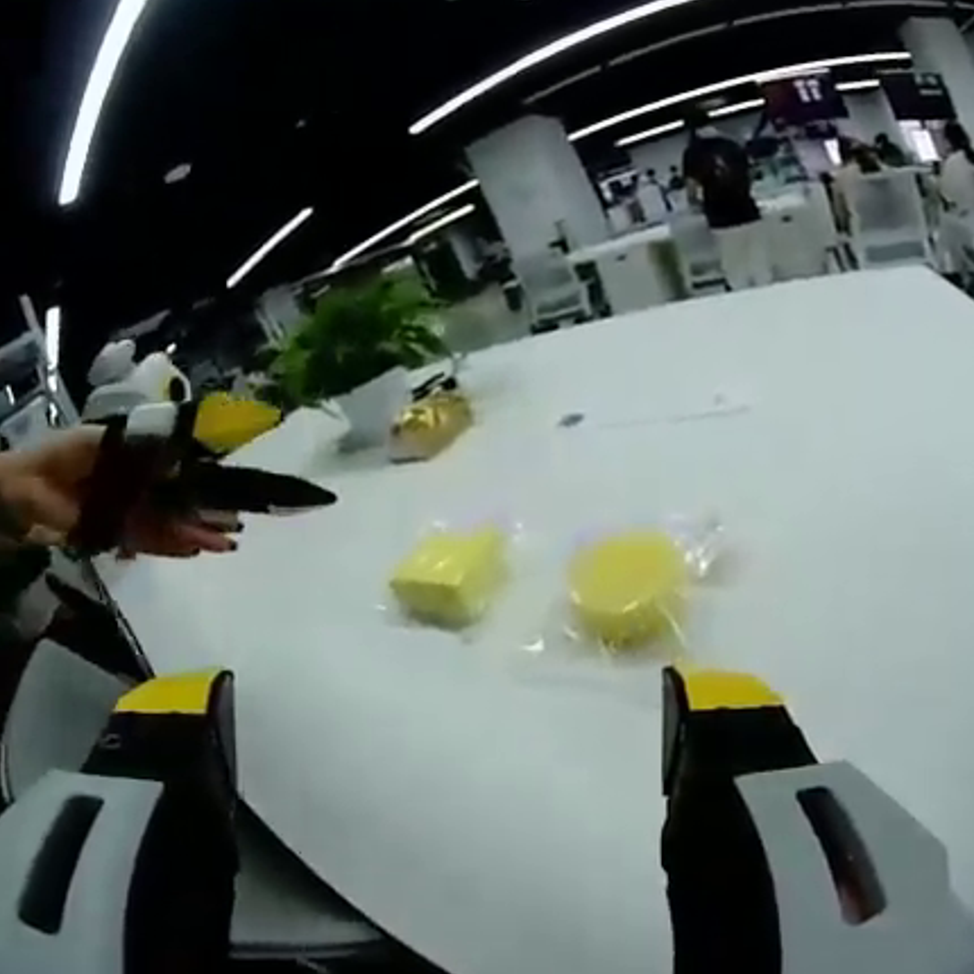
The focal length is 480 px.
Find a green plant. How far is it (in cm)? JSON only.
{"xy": [370, 327], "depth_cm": 89.0}
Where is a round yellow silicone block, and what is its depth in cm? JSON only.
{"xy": [628, 576], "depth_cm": 29.9}
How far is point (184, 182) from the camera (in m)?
3.06
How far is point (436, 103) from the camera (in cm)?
346.4
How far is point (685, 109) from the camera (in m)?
2.00
